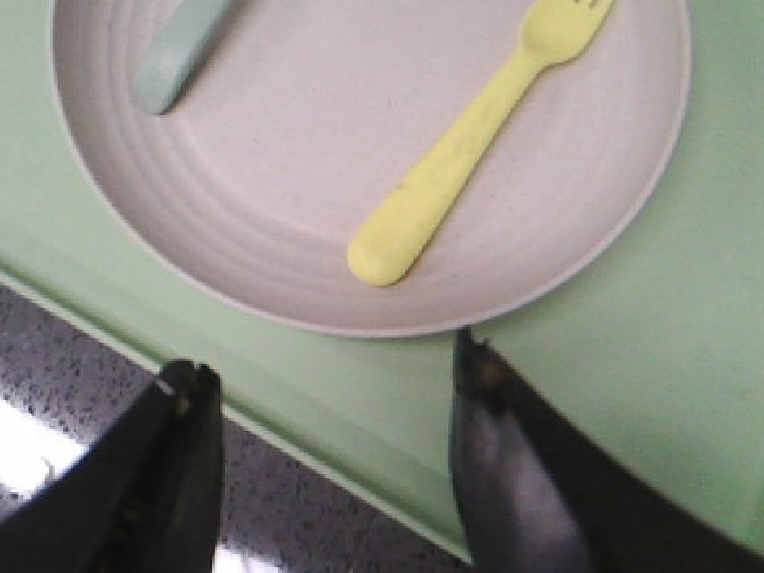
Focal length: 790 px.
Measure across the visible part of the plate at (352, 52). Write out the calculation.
Actual span ≈ 21.6 cm
Opposite edges: (55, 80), (688, 80)
Span in the image = 688 − 55 = 633 px
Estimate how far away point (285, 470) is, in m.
0.266
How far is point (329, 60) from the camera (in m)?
0.305
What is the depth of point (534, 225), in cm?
28.1
